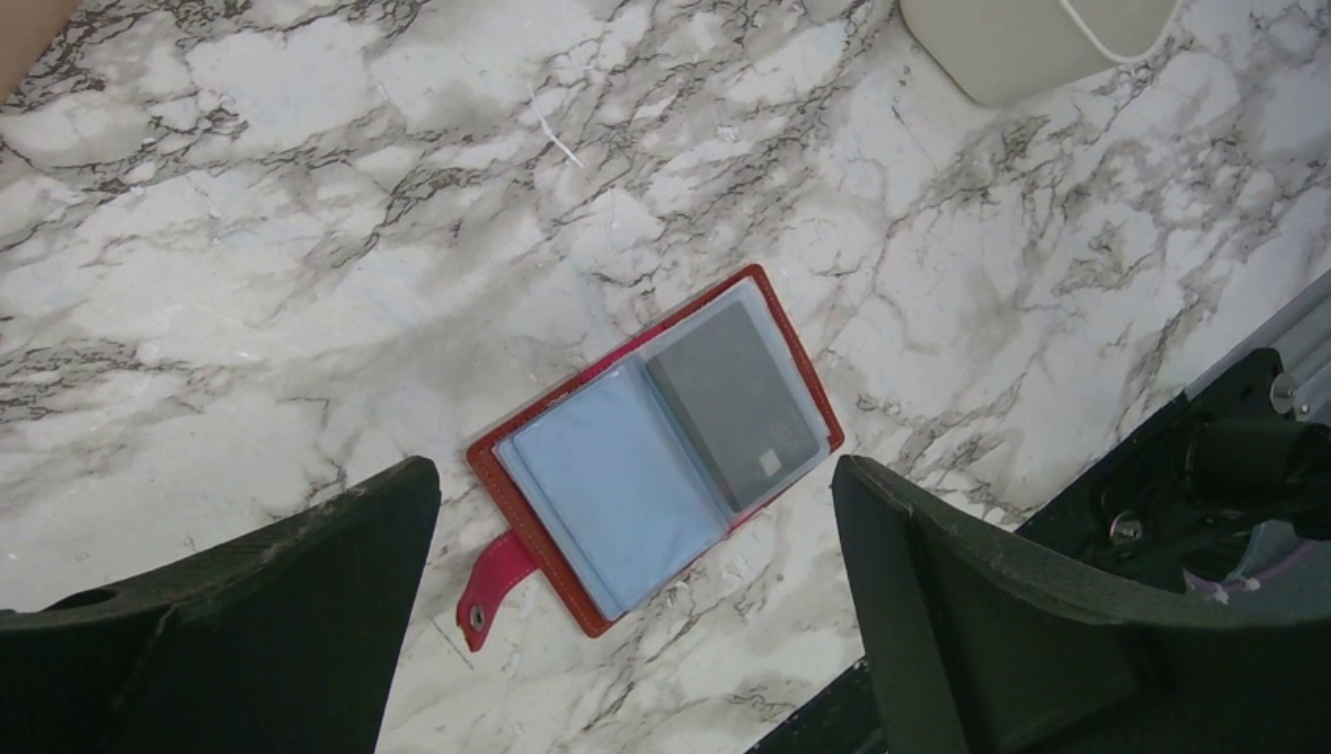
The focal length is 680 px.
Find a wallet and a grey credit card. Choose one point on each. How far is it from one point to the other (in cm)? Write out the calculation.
Wallet: at (653, 451), depth ≈ 29.9 cm
Grey credit card: at (713, 373), depth ≈ 30.6 cm
Offset in the image plane ≈ 4.4 cm
Depth offset = 30.6 − 29.9 = 0.7 cm
Straight-line distance = √(offset in the image plane² + depth offset²) = √(4.4² + 0.7²) = 4.5 cm
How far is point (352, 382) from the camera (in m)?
0.26
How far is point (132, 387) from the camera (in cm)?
23.4
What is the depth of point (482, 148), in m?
0.27
